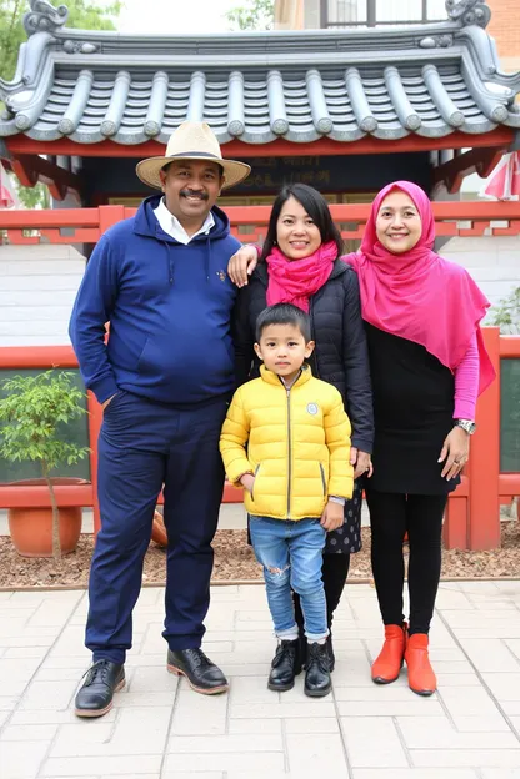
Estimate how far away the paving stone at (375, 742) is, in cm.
296.5
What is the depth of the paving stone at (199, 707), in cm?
320.1
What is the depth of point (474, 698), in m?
3.289
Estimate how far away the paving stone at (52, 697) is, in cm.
339.6
